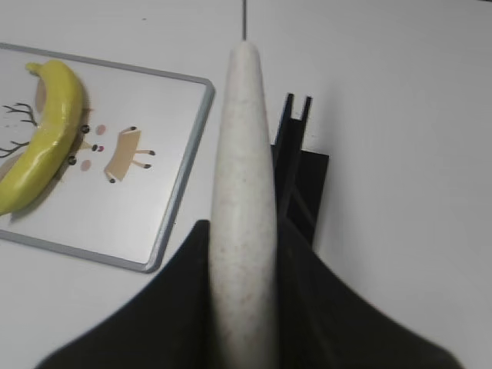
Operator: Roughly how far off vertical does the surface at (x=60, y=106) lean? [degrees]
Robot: 75
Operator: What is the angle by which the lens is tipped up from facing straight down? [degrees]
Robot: 18
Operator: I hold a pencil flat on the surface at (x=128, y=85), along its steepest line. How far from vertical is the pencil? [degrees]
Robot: 89
